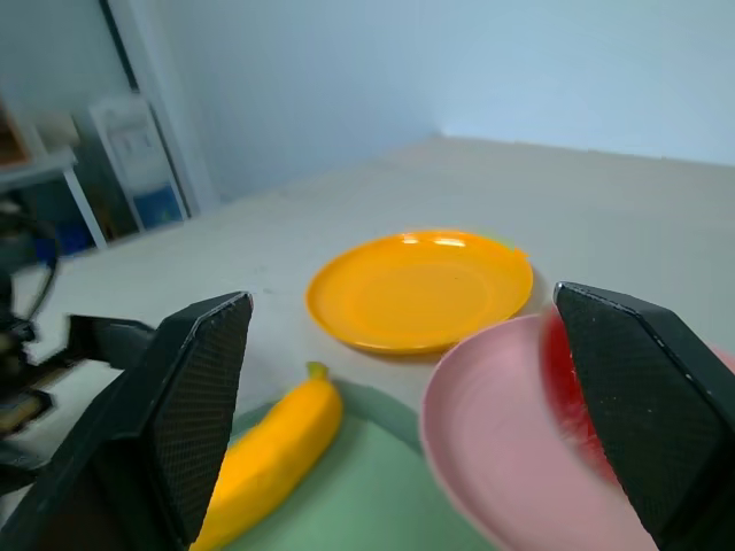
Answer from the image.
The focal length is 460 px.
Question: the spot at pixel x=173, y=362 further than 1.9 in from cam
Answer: yes

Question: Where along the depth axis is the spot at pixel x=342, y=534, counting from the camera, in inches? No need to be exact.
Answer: I'd estimate 8 in.

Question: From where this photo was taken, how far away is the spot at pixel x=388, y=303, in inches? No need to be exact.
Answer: The camera is 15 in from the spot at pixel x=388, y=303.

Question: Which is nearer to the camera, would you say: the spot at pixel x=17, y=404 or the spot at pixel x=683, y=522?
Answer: The spot at pixel x=683, y=522 is nearer the lens.

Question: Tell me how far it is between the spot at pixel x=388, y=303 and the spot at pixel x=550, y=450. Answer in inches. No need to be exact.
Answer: Best guess: 7 in.

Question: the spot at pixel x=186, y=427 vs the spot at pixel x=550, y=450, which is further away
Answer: The spot at pixel x=550, y=450 is deeper.

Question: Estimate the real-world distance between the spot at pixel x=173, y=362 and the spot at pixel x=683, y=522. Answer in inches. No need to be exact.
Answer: I'd say 3 in.

